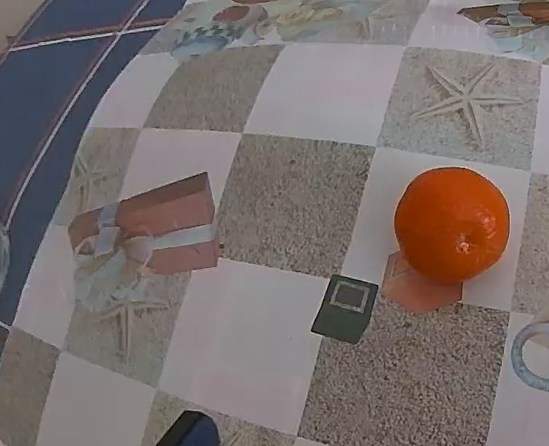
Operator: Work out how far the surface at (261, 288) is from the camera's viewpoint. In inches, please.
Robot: 7.8 inches
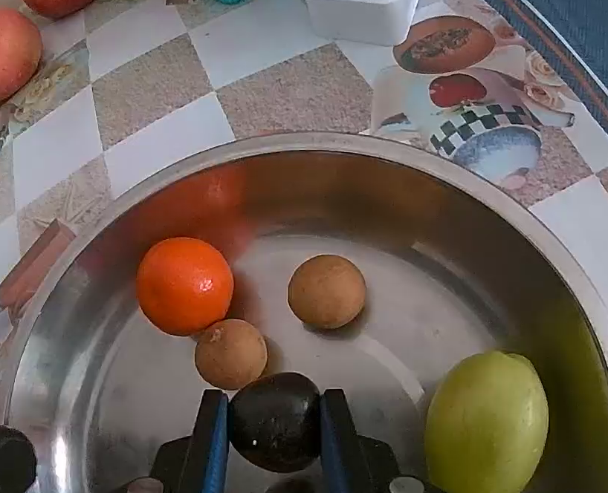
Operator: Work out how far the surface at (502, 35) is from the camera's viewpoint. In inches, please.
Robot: 7.8 inches
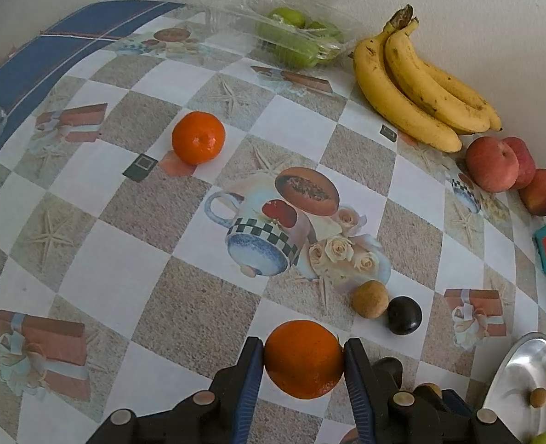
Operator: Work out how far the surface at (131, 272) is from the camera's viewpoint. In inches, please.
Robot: 6.7 inches
